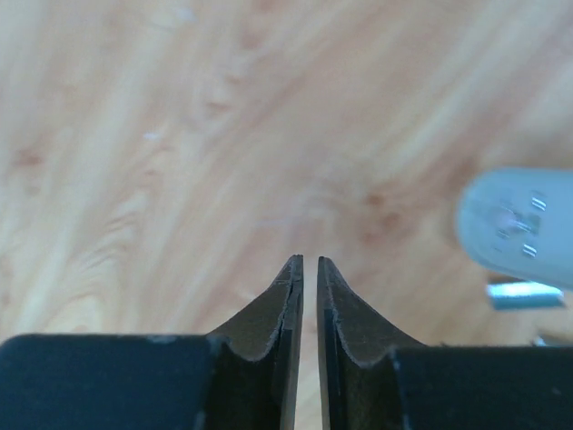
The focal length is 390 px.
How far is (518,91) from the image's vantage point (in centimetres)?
15.1

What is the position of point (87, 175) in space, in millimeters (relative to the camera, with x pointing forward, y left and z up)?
(244, 119, 24)

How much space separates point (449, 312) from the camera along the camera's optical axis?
0.18 meters

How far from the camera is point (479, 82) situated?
0.510ft

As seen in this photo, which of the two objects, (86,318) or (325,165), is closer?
(325,165)

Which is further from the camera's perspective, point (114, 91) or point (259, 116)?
point (114, 91)

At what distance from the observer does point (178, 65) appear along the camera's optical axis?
20.4 cm

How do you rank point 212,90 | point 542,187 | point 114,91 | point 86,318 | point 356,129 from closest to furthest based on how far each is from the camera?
point 542,187, point 356,129, point 212,90, point 114,91, point 86,318

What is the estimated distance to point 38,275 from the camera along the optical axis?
28.3 centimetres

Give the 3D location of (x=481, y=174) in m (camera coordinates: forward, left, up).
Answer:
(0.163, -0.084, 0.018)

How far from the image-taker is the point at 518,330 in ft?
0.56

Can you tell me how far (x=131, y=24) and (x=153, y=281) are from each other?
0.14m

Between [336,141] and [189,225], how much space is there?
0.320 ft

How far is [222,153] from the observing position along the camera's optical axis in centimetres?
20.7

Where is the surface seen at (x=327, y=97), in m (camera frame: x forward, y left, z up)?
(0.180, -0.019, 0.054)

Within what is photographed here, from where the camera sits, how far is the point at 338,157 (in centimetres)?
18.5

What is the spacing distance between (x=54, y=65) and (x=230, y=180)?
4.96 inches

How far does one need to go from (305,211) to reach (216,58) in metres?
0.09

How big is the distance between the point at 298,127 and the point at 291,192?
32 mm

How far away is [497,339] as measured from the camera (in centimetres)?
17.6

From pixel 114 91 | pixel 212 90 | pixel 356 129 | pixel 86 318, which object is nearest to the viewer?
pixel 356 129

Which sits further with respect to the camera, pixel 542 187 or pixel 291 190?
pixel 291 190

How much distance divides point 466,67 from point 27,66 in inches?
9.59
